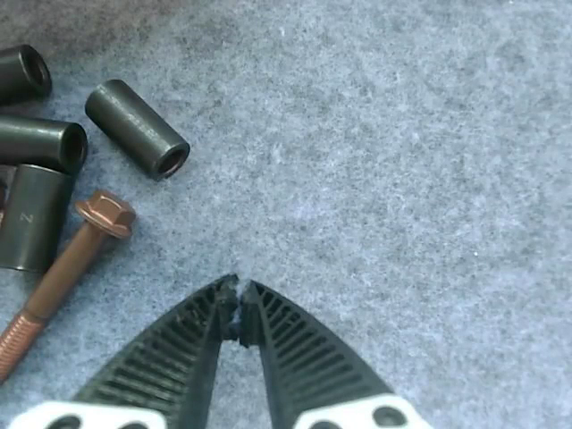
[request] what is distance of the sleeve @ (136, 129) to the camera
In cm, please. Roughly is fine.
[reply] Depth: 13 centimeters.
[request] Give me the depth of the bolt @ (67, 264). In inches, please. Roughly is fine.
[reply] Looks like 5 inches.
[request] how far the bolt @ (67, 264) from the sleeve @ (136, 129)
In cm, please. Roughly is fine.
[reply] About 5 centimeters.
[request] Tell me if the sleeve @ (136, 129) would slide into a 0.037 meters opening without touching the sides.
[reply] Yes
